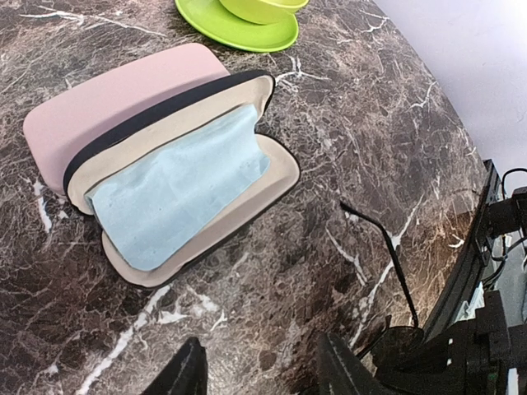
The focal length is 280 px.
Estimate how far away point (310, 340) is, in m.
0.21
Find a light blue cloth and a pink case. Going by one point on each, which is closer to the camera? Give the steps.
Light blue cloth: at (154, 205), depth: about 17.8 cm
Pink case: at (76, 117), depth: about 15.7 cm
Comparison: 15.7 < 17.8
Answer: pink case
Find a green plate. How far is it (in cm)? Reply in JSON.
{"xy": [207, 16], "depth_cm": 26.1}
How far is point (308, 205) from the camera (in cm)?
25.0
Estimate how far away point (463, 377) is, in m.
0.12
